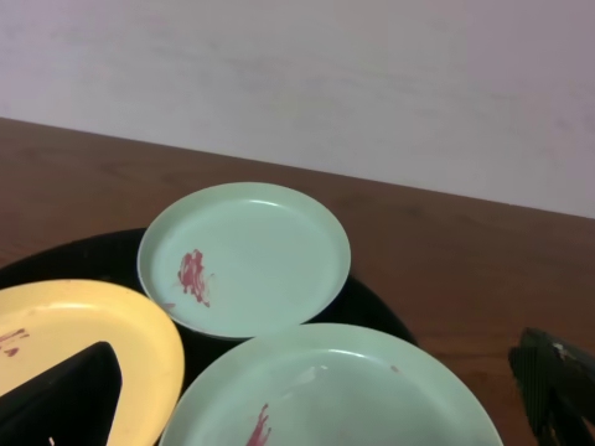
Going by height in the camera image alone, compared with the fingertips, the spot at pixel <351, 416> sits lower.
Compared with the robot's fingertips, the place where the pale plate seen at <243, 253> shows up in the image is higher.
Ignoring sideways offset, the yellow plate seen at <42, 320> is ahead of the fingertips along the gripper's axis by 16.4 cm.
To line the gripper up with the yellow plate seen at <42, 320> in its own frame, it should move 19.5 cm to the left and 11.7 cm down.
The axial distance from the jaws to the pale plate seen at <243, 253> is 25.9 cm.
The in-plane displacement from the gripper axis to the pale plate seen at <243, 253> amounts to 5.9 cm to the left and 11.3 cm down.
